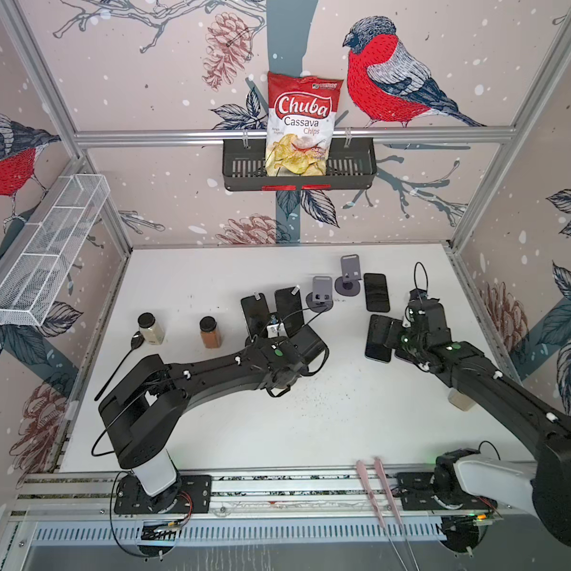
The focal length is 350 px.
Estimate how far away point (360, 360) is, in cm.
95.4
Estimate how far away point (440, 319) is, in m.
0.67
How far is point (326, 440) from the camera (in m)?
0.83
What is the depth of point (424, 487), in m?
0.75
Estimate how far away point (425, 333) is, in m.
0.67
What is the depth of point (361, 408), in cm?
86.1
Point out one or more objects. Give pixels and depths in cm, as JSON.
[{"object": "pink chopstick", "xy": [380, 465], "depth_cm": 79.4}, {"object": "black-lid brown spice jar", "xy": [208, 324], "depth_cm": 90.8}]
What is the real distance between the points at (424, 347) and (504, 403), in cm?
18.9
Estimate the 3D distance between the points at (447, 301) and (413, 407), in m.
0.38
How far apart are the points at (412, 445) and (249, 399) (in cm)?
40.5
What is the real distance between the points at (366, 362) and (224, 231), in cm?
65.4
